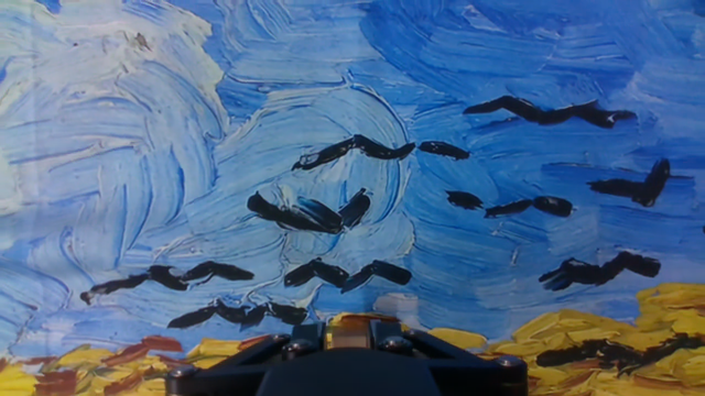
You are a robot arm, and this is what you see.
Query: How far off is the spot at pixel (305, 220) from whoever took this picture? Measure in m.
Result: 0.291 m from the camera.
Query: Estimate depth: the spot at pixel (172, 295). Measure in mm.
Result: Around 292 mm.
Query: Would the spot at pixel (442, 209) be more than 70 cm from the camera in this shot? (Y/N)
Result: N
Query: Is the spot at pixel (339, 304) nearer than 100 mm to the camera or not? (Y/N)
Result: N
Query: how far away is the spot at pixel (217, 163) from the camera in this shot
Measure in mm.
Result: It's about 291 mm away.
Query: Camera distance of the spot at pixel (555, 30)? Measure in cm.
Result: It's about 28.9 cm away.
